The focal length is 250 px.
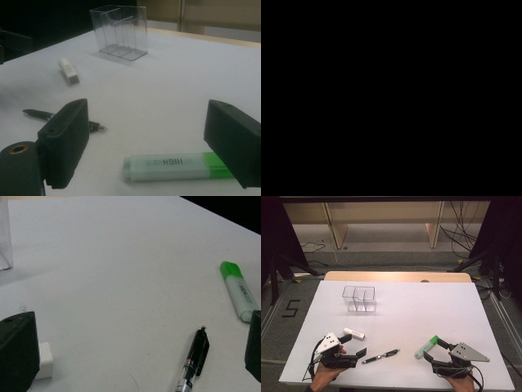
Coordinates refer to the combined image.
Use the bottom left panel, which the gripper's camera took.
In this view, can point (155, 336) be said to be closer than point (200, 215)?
Yes

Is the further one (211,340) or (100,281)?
(100,281)

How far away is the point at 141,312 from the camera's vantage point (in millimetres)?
256

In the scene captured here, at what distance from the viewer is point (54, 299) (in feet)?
0.794

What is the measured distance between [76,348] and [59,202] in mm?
337

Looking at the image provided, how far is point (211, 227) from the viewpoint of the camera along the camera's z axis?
0.515m

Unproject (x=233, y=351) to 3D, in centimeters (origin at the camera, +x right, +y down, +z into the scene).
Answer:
(10.0, 5.6, 23.9)

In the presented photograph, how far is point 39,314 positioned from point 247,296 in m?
0.237

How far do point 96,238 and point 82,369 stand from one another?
0.755 ft

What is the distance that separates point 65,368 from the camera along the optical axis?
0.183m

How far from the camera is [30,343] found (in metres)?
0.081

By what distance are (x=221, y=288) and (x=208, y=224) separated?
0.240 metres

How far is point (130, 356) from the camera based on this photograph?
0.678ft

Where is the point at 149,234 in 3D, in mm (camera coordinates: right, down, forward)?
(32, -101, 422)

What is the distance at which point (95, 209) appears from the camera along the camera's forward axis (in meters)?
0.457

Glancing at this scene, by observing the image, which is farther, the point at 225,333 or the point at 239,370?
the point at 225,333

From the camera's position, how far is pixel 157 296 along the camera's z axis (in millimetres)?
285
